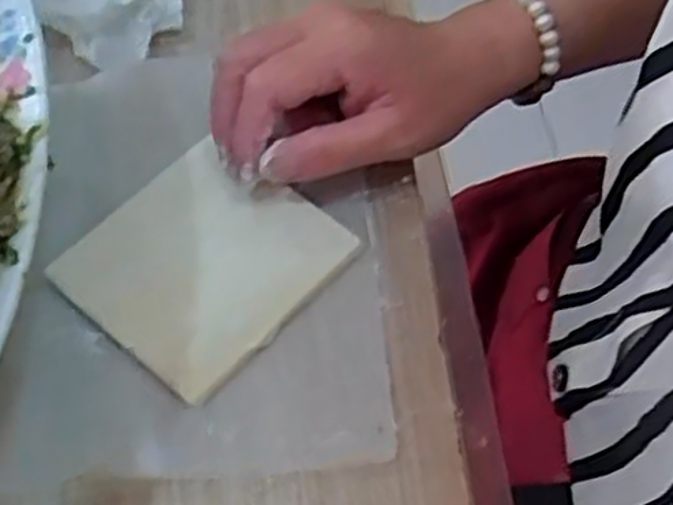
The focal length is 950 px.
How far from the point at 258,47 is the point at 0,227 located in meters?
0.15

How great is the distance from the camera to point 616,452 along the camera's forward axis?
1.240 ft

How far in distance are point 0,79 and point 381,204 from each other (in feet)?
0.55

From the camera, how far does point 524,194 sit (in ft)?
2.11

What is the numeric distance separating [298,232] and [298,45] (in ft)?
0.26

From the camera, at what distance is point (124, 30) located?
0.46 meters

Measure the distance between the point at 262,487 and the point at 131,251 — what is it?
121 mm

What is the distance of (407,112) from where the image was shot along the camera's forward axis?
395 mm

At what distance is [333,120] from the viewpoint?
0.41m

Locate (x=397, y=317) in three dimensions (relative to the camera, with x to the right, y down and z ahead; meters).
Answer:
(0.025, 0.027, 0.393)

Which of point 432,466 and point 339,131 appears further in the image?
point 339,131

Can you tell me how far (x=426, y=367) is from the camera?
1.251ft

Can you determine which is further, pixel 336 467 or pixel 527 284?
pixel 527 284

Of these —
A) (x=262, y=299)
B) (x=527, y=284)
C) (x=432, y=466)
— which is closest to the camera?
(x=432, y=466)

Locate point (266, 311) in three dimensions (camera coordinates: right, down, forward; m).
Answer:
(-0.029, 0.024, 0.390)

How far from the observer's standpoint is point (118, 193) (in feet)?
1.40

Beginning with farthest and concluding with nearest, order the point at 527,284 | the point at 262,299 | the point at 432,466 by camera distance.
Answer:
the point at 527,284, the point at 262,299, the point at 432,466

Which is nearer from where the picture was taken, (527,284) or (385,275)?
(385,275)

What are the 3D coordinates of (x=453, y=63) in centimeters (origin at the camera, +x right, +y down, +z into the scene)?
(5.1, -8.2, 40.9)

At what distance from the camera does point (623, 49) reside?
1.531 ft

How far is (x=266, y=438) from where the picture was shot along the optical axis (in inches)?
14.57

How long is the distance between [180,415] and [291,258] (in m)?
0.08

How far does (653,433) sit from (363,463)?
0.11 meters
